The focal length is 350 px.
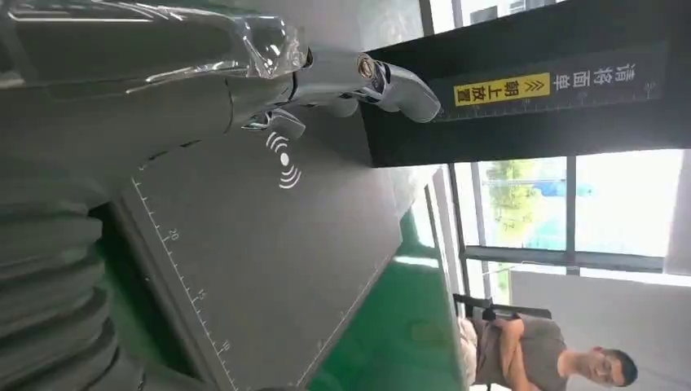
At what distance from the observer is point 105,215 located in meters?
0.214

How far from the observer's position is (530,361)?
5.375 feet
